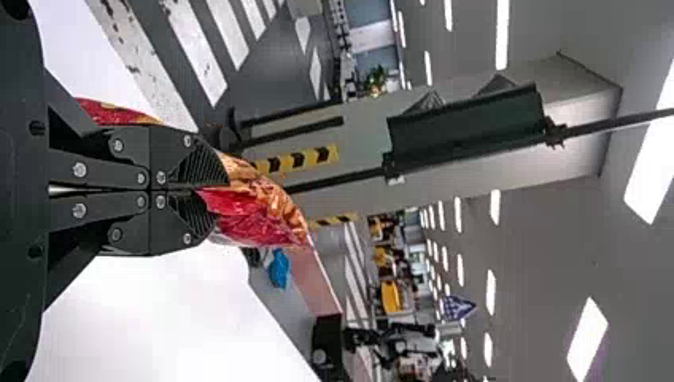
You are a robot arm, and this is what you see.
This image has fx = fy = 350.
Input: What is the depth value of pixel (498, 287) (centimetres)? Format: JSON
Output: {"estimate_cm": 613.3}
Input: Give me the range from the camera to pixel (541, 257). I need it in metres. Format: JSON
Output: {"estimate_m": 4.075}
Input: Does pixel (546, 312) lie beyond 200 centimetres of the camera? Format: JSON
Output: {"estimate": true}
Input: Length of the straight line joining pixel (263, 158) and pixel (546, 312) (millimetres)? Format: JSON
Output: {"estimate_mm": 3950}
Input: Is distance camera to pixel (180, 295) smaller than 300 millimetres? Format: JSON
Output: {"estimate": false}
